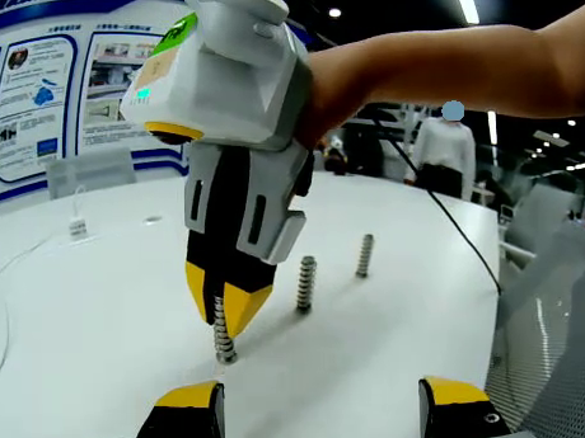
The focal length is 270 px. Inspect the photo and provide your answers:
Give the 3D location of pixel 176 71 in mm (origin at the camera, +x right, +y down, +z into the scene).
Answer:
(-41, -53, 78)

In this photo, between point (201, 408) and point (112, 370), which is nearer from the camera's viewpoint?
point (201, 408)

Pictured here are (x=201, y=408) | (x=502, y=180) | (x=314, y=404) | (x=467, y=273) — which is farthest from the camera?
(x=502, y=180)

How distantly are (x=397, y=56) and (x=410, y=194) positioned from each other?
1.165m

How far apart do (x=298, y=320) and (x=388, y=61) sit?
230mm

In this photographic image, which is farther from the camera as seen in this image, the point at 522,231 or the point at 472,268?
the point at 522,231

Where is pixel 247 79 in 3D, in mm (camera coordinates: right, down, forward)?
(-18, -55, 94)

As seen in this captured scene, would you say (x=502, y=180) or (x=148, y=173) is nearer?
(x=148, y=173)

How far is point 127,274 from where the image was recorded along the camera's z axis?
0.963 ft

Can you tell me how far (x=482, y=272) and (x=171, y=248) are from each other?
21.06 inches

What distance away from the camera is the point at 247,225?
145 millimetres

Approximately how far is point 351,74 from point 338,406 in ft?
0.701

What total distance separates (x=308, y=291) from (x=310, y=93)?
0.185 metres

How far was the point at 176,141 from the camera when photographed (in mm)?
111

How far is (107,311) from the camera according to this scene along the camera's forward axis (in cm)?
21.9

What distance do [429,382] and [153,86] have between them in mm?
161

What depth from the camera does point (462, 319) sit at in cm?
25.5

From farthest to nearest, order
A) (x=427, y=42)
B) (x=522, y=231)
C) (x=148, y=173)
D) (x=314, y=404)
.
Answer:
(x=148, y=173) > (x=522, y=231) > (x=314, y=404) > (x=427, y=42)

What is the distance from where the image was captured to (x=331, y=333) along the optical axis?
0.230 metres

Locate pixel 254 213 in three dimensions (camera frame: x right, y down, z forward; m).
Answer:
(-0.020, -0.003, 0.143)

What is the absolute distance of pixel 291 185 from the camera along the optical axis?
0.438ft

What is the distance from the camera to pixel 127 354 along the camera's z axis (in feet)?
0.565

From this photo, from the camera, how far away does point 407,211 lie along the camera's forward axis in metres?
0.806
